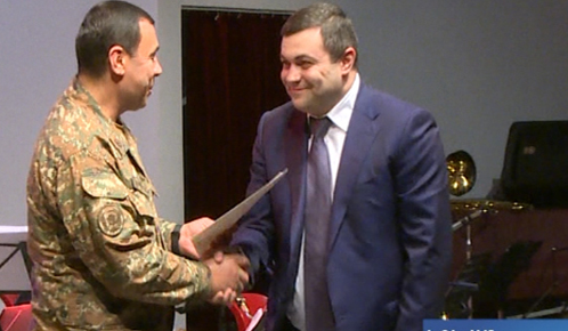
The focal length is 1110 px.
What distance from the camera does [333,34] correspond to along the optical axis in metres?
2.76

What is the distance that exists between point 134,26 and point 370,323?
0.92 metres

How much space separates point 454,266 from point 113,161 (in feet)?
11.1

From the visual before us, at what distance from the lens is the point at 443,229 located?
108 inches

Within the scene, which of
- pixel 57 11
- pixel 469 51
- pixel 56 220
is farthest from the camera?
pixel 469 51

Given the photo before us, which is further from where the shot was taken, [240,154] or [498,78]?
[498,78]

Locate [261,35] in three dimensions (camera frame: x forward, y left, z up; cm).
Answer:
(672, 14, 79)

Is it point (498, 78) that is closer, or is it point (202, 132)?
point (202, 132)

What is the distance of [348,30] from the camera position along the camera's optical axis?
2.80m

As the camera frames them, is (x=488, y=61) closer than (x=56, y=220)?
No

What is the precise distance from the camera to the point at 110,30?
2637 millimetres

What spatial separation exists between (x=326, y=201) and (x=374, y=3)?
5.17 m

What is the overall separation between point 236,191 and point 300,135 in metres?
3.76

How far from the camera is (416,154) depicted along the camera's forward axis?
272 centimetres

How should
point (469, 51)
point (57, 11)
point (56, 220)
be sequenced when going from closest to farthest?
point (56, 220), point (57, 11), point (469, 51)

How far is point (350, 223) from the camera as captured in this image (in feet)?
8.97

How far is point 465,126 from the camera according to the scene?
787cm

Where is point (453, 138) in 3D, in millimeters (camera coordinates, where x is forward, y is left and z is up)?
(7872, -1197, 190)

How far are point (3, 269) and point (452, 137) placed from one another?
4417 mm

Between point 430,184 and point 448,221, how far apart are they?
0.39ft

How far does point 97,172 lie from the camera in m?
2.51

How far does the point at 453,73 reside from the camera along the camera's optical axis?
25.8ft

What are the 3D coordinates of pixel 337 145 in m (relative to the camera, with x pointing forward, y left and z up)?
(2.81, -0.13, 0.05)
